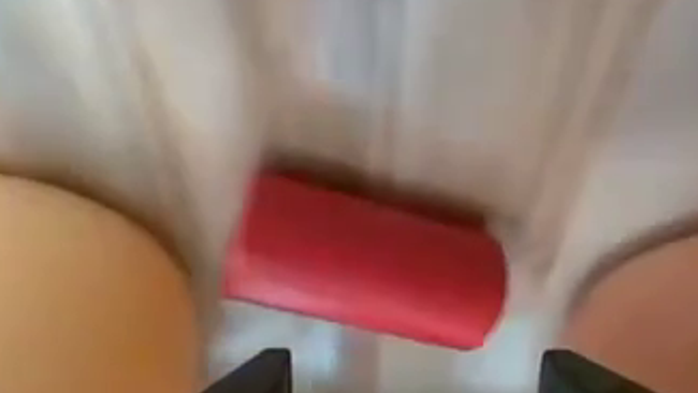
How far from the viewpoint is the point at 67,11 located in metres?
0.14

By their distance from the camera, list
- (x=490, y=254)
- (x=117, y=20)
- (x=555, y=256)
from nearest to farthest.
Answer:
(x=117, y=20) < (x=490, y=254) < (x=555, y=256)

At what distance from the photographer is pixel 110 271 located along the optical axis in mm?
165

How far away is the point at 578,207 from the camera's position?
178mm

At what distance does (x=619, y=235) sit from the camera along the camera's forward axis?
7.31 inches

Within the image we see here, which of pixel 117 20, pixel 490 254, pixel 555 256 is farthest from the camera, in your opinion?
pixel 555 256

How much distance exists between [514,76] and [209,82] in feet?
0.21

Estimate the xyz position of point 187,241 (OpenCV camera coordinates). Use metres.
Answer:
(-0.047, 0.013, 0.204)

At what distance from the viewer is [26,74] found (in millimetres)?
154

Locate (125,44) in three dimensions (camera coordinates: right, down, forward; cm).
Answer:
(-4.6, -3.1, 14.6)

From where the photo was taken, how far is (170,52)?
146 millimetres

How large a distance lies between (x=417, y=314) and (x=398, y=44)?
58mm

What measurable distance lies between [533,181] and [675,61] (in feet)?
0.15

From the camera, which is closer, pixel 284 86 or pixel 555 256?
pixel 284 86

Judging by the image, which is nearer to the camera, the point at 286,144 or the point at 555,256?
the point at 286,144

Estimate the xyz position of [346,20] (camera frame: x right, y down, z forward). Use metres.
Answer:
(0.000, -0.033, 0.136)

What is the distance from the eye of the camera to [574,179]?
0.17 m

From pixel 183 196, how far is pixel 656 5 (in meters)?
0.12

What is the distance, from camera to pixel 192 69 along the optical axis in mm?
150

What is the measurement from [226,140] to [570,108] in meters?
0.08

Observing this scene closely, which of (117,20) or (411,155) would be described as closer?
(117,20)

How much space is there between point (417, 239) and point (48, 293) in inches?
3.20

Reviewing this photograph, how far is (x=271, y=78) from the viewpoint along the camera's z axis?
15.1 centimetres
